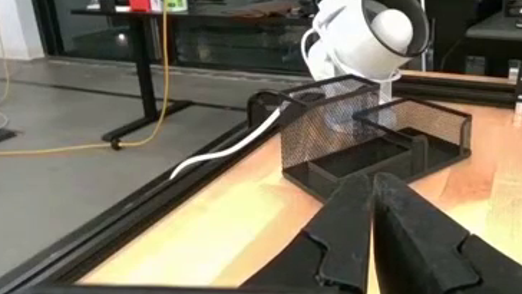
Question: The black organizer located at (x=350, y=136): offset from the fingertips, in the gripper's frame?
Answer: 1.5 cm to the right, 15.7 cm down, 41.0 cm forward.

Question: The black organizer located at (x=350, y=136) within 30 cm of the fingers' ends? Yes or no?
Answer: No.

